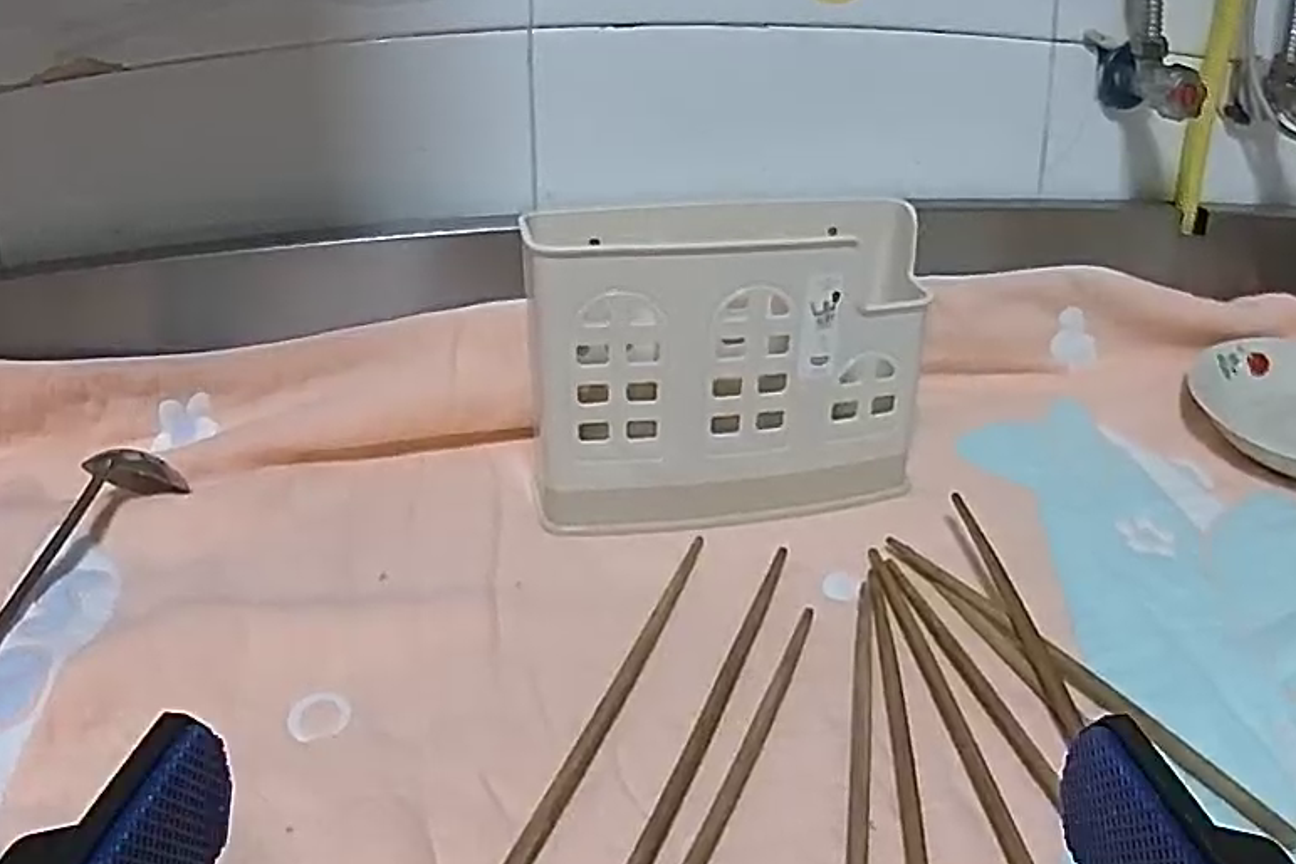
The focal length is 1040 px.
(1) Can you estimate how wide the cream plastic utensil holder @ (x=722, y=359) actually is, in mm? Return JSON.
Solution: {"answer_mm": 189}
